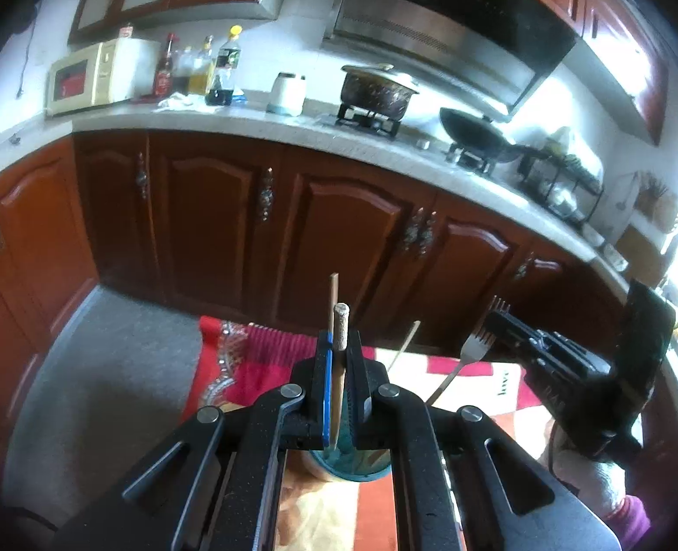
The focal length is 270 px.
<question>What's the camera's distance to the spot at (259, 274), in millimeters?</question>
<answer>Roughly 817 millimetres from the viewpoint.</answer>
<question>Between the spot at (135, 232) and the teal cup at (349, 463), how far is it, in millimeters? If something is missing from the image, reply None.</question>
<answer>Somewhere around 913 millimetres.</answer>
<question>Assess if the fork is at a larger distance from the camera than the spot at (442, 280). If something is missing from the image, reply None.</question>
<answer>no</answer>
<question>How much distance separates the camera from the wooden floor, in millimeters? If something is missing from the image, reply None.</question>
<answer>None</answer>
